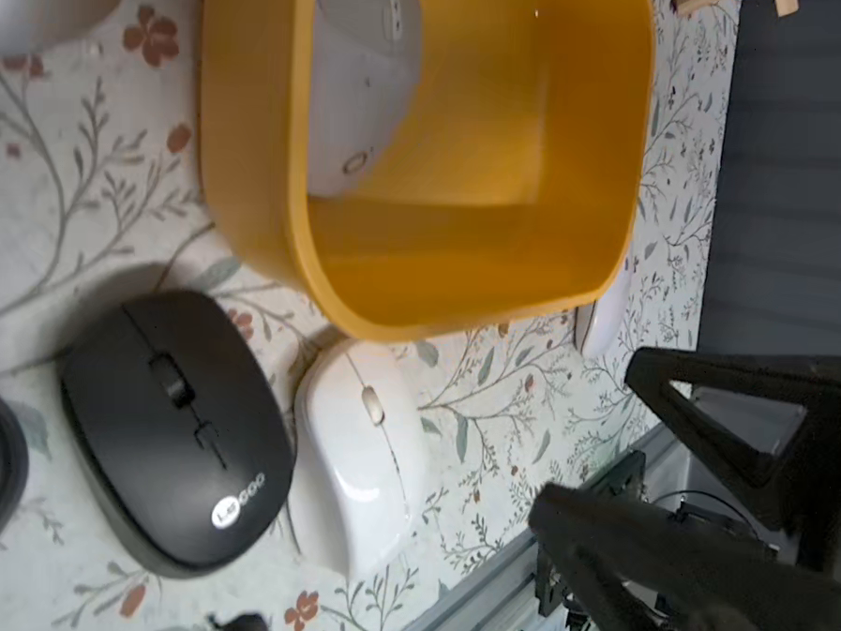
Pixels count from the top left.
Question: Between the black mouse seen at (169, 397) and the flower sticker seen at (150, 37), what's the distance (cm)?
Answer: About 10.2 centimeters.

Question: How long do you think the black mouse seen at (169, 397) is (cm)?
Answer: About 8.5 centimeters.

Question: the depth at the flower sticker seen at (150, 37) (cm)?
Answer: About 19.1 centimeters.

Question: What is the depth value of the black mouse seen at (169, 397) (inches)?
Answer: About 7.4 inches.

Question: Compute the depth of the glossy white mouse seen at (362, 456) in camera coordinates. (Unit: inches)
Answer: About 10.0 inches.

